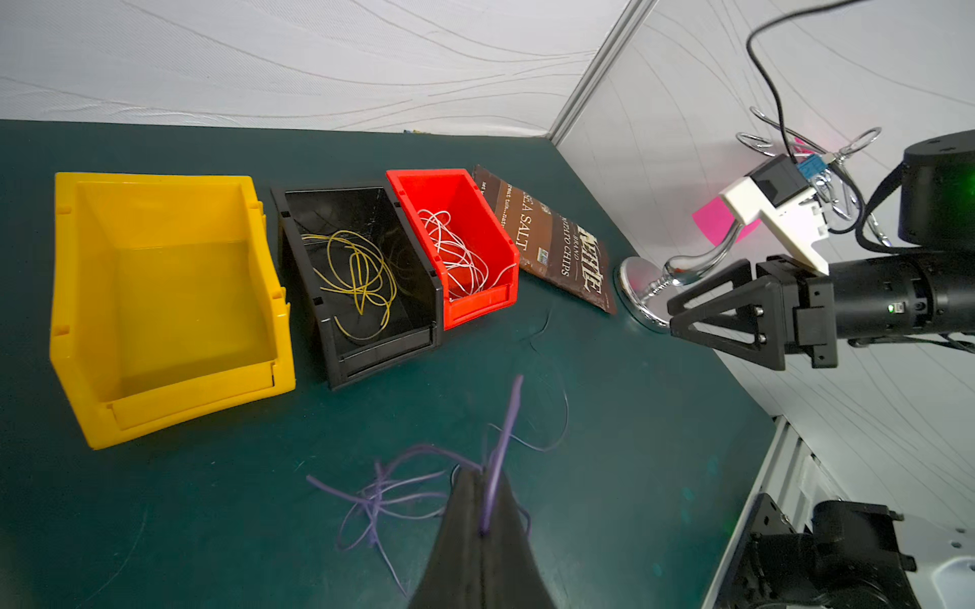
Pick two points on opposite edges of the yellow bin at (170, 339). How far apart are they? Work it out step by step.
Real size: about 18.2 cm
Edge pixels: (157, 175), (177, 423)
Size in the image = sqrt((177 - 157)^2 + (423 - 175)^2) = 249 px
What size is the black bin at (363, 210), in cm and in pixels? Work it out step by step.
Real size: about 18.2 cm
Edge pixels: (323, 187), (397, 362)
Size in the image = sqrt((397 - 323)^2 + (362 - 187)^2) = 190 px
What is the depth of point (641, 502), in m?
0.408
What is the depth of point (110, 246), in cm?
29.0
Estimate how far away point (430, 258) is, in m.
0.360
